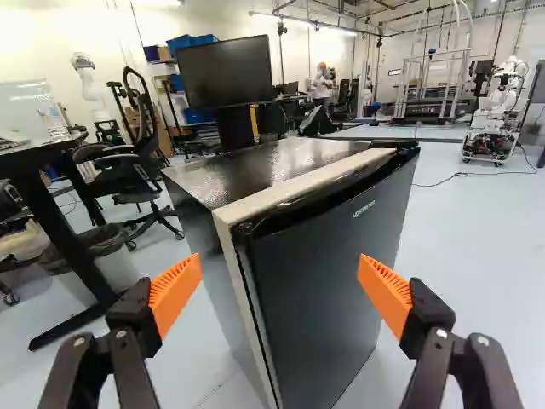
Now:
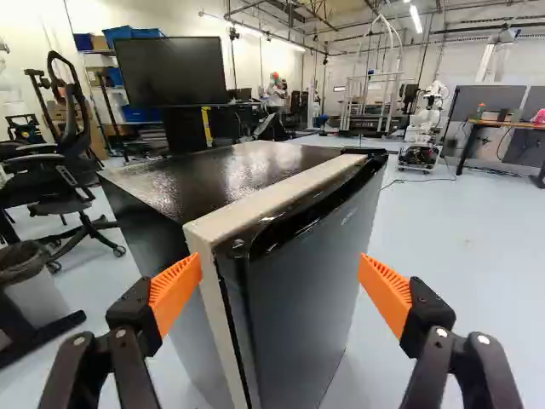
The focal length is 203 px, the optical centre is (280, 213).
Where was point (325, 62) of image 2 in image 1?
[379, 45]
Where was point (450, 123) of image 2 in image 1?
[530, 106]
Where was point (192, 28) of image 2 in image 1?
[243, 28]
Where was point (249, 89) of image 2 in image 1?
[296, 83]
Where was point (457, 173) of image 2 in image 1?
[539, 165]
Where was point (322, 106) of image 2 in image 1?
[374, 93]
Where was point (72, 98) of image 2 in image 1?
[143, 106]
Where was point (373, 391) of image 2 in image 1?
[400, 390]
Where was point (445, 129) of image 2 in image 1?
[524, 112]
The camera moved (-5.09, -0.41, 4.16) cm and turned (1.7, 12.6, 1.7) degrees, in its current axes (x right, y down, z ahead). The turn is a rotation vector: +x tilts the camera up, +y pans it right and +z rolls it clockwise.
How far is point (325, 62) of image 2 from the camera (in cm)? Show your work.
Match in image 1: (379, 45)
Lens distortion: small
Corrected for the turn = (379, 45) rotated by (-1.7, -12.6, -1.7) degrees = (322, 65)
Shift in x = 322 - 325 = -3 px, too small to triangulate
Depth ~ 728.1 cm
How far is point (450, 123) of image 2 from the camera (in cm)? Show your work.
Match in image 1: (530, 106)
Lens distortion: too large to triangulate
Depth ~ 294.5 cm
